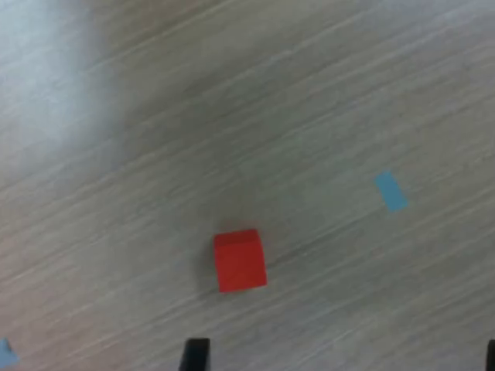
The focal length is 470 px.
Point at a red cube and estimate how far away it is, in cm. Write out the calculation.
Position in the image: (240, 259)
Opposite edges: (235, 232), (244, 289)
Size in pixels = √((244 - 235)² + (289 - 232)²) = 58 px
Physical size ≈ 3.3 cm
Depth = focal length × physical size / size in pixels = 470 × 3.3 / 58 = 26.7 cm
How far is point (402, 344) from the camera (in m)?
0.290
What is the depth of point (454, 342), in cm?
29.1
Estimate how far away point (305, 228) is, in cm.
27.5
